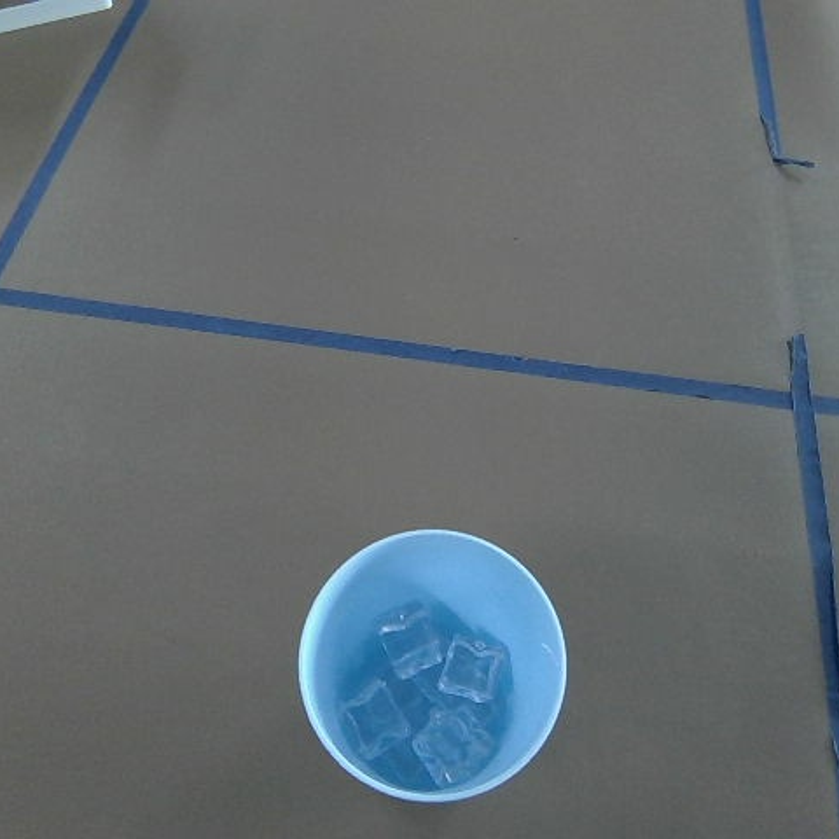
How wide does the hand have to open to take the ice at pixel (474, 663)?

Looks like 1.9 centimetres.

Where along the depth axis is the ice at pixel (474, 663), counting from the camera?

Roughly 28.1 centimetres.

